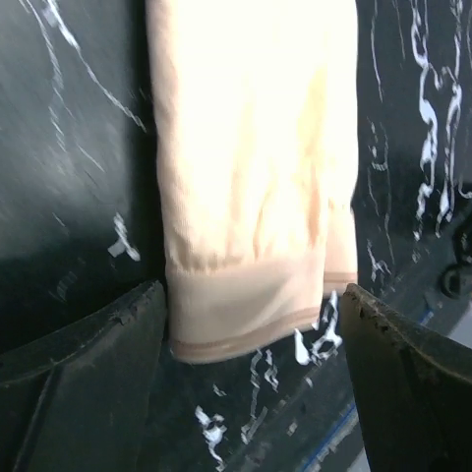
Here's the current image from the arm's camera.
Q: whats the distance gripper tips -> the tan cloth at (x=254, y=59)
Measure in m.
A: 0.078 m in a straight line.
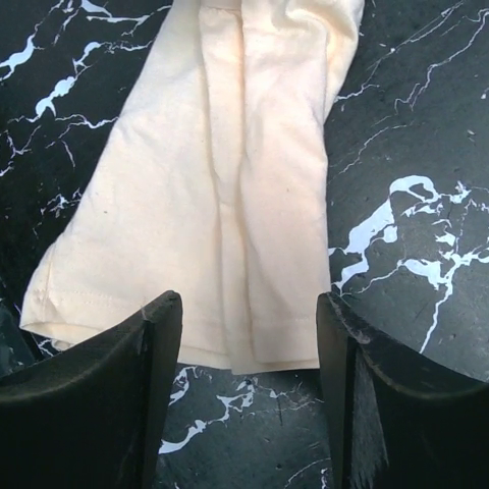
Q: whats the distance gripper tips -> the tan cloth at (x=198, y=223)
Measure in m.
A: 0.078 m in a straight line.
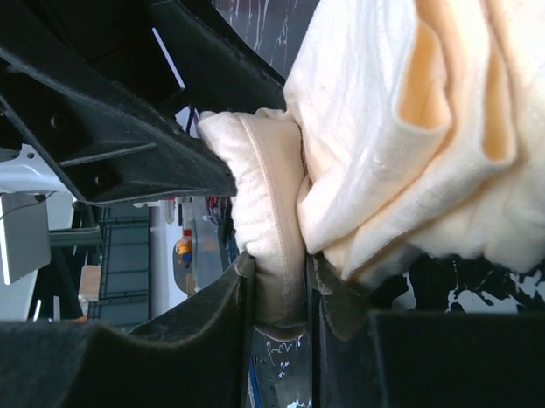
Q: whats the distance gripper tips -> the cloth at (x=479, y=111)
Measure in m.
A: 0.101 m in a straight line.
